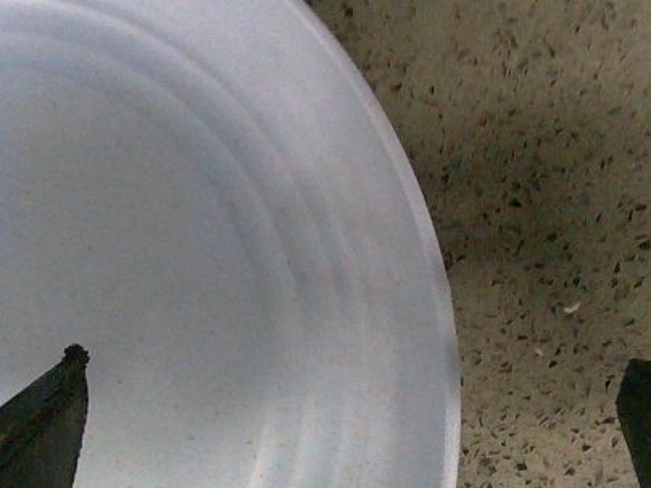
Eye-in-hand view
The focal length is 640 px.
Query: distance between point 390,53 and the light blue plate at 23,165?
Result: The distance from point 390,53 to the light blue plate at 23,165 is 8.9 cm.
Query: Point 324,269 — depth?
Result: In camera coordinates, point 324,269 has a depth of 13.4 cm.
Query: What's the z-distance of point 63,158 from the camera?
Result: Looking through the camera, point 63,158 is about 14.2 cm away.
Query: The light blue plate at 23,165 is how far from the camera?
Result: By my estimate, the light blue plate at 23,165 is 14.3 cm from the camera.
